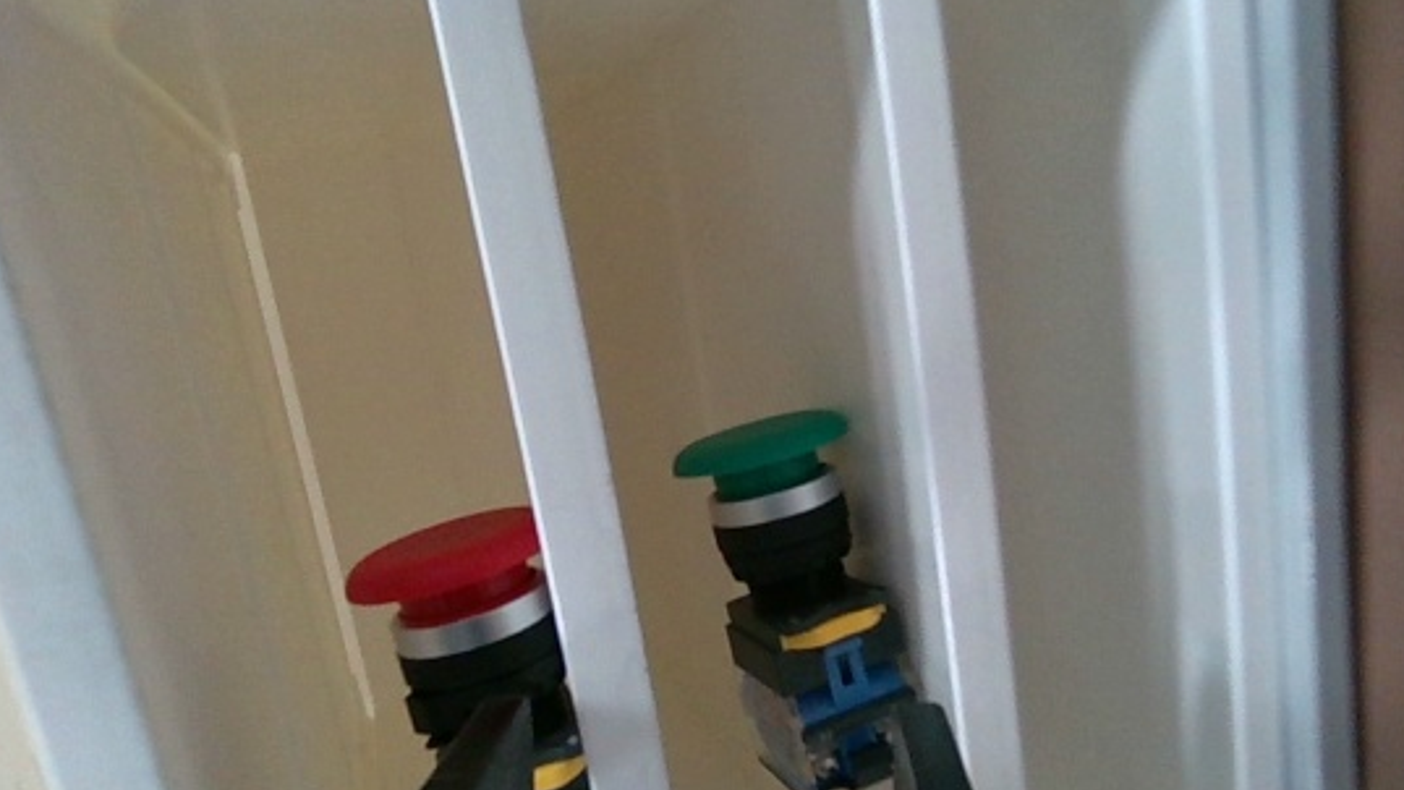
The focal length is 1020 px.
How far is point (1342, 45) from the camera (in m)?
0.19
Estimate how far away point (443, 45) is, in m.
0.13
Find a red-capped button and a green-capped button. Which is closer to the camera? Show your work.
Red-capped button: pixel (458, 568), depth ≈ 17.3 cm
Green-capped button: pixel (767, 456), depth ≈ 20.6 cm
Compare the depths: 17.3 < 20.6
Closer: red-capped button
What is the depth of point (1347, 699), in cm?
21.7
